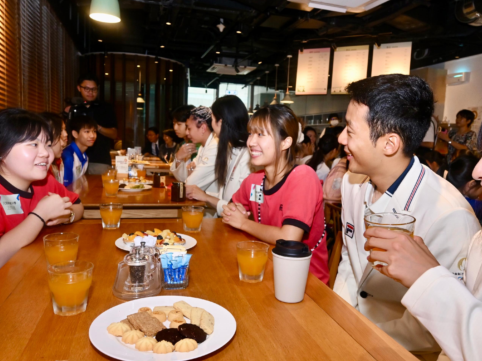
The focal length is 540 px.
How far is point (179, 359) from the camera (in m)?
0.915
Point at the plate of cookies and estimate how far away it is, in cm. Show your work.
Position in the image: (162, 329)
Edges: (89, 334), (237, 325)
Size in pixels = √((237 - 89)² + (334 - 325)²) = 148 px
True size ≈ 27.2 cm
Depth = focal length × true size / size in pixels = 540 × 27.2 / 148 = 99.2 cm
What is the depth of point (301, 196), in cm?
186.3
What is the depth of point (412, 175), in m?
1.621
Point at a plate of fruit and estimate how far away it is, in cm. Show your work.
Position in the image: (159, 237)
Edges: (116, 239), (195, 239)
Size in pixels = 195 - 116 = 79 px
True size ≈ 23.0 cm
Depth = focal length × true size / size in pixels = 540 × 23.0 / 79 = 157.2 cm
